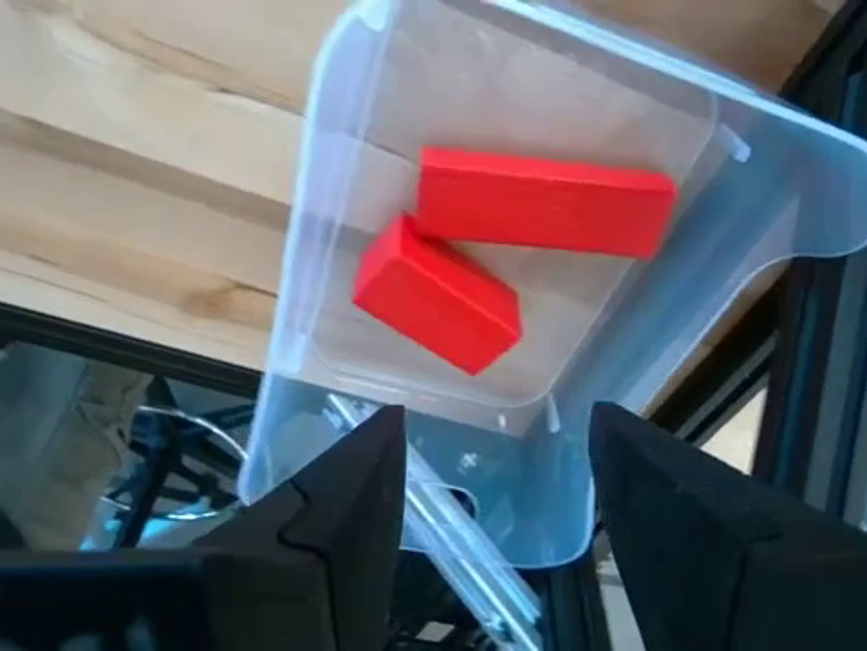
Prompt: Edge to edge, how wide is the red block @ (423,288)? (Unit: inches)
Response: 1.4 in

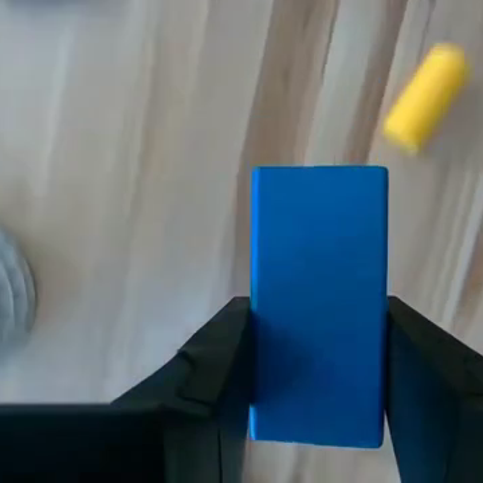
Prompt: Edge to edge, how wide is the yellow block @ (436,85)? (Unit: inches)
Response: 1.1 in

